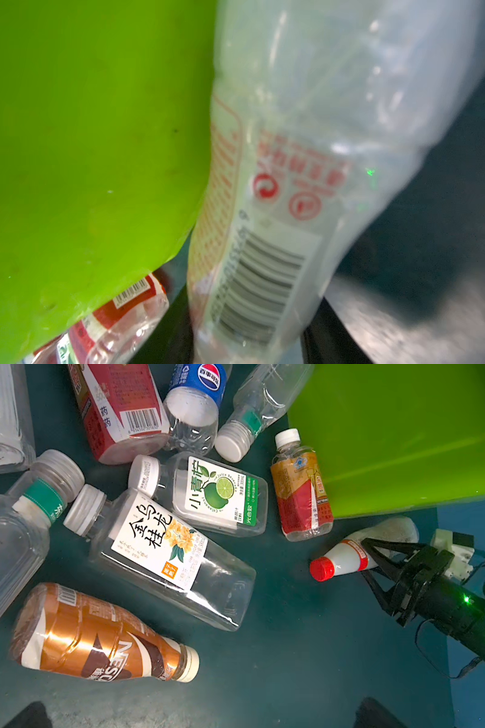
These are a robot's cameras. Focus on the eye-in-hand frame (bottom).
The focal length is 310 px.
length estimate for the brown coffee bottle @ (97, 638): 162 millimetres.
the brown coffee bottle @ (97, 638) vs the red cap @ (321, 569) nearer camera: The brown coffee bottle.
